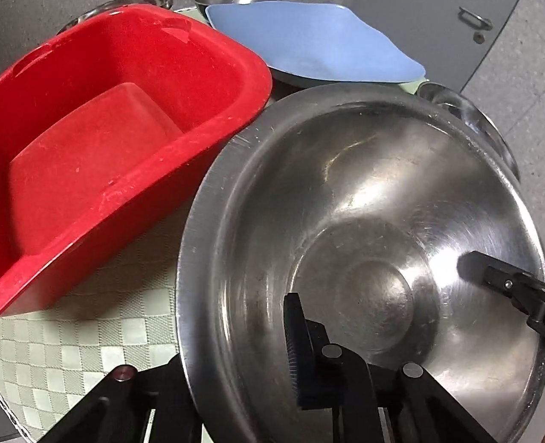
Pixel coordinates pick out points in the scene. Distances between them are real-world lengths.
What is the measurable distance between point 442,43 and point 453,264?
1.045 m

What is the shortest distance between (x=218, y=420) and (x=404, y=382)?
59 millimetres

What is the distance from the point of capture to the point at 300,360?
77mm

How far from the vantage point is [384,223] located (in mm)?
193

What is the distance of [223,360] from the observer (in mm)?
75

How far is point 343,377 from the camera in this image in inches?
2.64

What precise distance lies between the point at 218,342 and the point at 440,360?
0.585 ft

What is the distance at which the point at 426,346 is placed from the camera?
0.163 metres

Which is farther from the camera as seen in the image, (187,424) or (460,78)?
(460,78)

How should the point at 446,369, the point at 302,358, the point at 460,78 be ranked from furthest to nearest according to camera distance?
1. the point at 460,78
2. the point at 446,369
3. the point at 302,358

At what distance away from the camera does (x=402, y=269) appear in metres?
0.186

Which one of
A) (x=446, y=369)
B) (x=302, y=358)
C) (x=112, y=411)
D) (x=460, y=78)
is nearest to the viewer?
(x=112, y=411)

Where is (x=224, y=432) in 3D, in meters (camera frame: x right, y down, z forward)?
(-0.014, 0.066, 0.061)

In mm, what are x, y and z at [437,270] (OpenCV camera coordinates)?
(137, 41, 185)

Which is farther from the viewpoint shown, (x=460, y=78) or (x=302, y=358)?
(x=460, y=78)

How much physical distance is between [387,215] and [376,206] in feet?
0.040

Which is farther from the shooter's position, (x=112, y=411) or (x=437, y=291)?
(x=437, y=291)

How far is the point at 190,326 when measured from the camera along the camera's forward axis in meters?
0.078

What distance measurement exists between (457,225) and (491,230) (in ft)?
0.104

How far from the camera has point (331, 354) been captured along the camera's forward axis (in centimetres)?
7.8

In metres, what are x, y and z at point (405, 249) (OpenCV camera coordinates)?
(0.106, 0.023, 0.190)

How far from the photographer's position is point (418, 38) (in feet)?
2.579
